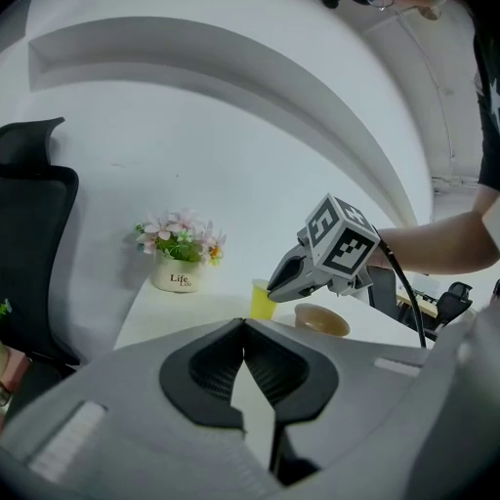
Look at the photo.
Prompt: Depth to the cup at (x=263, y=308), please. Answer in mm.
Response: Roughly 279 millimeters

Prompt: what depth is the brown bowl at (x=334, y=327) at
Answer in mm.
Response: Roughly 242 millimeters

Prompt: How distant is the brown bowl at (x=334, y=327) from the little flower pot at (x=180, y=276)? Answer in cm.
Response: Roughly 34.7 centimeters

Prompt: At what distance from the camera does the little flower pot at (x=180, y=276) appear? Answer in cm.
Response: Roughly 32.3 centimeters

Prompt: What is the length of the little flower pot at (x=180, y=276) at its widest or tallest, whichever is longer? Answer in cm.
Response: Roughly 11.0 centimeters

